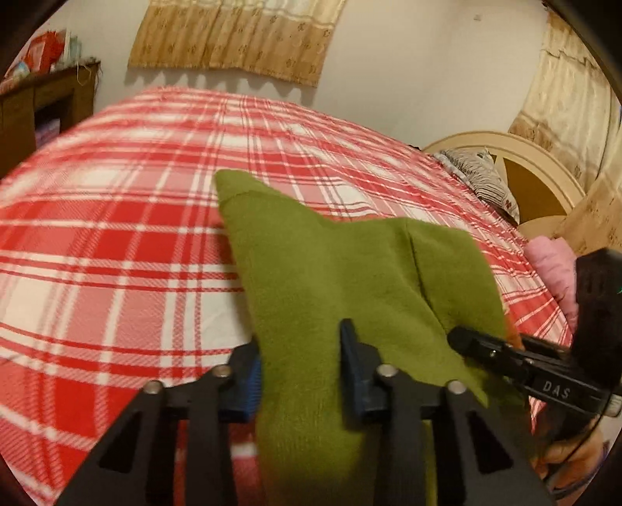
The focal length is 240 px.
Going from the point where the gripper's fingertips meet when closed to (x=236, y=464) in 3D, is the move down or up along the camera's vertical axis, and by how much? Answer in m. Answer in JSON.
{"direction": "down", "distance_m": 0.061}

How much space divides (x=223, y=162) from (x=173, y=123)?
0.212m

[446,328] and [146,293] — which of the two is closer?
[146,293]

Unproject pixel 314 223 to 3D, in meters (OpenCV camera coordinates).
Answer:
(0.008, -0.031, 0.176)

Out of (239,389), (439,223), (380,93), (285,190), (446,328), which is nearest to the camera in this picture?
(239,389)

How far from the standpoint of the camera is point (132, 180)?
7.73 inches

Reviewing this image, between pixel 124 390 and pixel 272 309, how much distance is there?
0.303ft

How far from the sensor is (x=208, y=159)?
279 mm

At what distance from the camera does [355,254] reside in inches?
6.52

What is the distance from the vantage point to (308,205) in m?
0.272

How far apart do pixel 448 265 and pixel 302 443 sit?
0.537ft

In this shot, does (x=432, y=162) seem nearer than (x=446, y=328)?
No

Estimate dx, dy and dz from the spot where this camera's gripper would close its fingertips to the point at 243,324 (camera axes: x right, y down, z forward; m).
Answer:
(-0.036, 0.002, 0.010)

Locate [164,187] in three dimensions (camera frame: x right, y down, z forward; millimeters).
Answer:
(-144, -80, 207)

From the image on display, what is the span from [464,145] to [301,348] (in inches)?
70.62

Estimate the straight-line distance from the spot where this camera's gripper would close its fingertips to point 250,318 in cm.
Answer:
3.6

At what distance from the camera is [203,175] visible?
0.246 meters

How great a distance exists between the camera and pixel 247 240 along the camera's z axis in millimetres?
139

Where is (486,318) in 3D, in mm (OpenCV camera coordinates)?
(138, 40, 137)

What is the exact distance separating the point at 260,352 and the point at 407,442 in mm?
70

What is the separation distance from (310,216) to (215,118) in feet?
1.447

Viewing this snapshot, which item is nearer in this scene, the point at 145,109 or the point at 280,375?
the point at 280,375

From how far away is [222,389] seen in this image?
7.0 centimetres

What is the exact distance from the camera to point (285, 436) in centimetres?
7.5

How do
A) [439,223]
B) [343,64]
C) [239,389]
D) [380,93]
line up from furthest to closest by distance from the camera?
[380,93], [343,64], [439,223], [239,389]

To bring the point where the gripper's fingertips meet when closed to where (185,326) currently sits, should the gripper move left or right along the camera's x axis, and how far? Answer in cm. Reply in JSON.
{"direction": "left", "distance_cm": 6.9}

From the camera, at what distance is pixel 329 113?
168.4 centimetres
